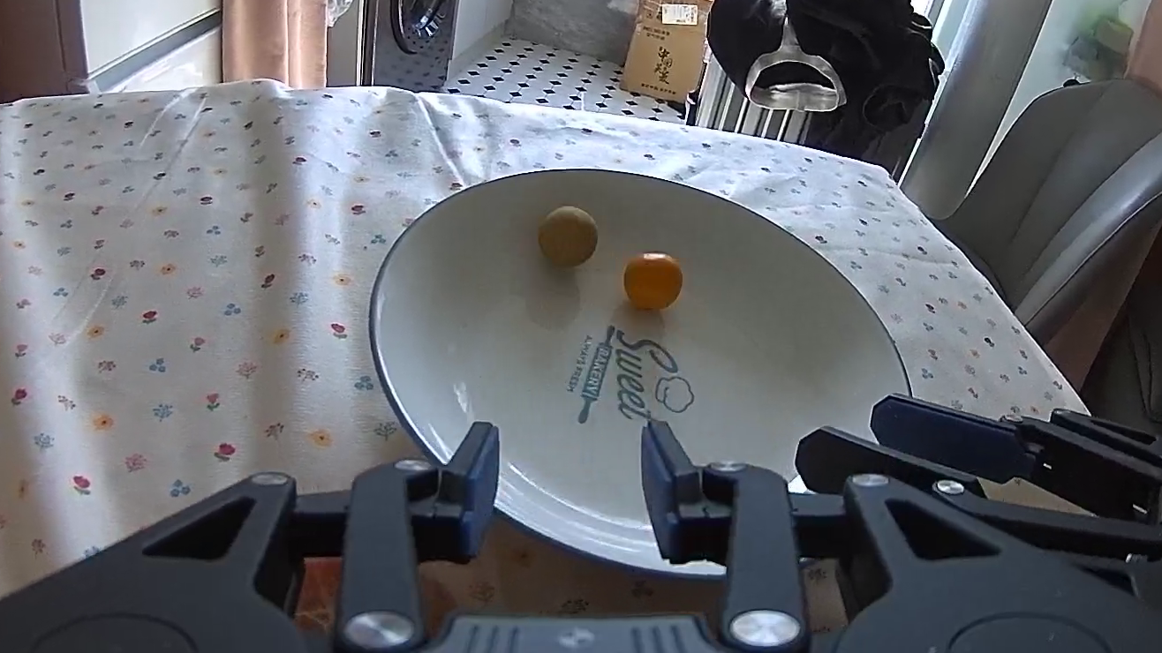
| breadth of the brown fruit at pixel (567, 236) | 1.0 inches |
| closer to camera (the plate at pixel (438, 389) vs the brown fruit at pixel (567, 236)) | the plate |
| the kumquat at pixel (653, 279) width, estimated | 1.0 inches |
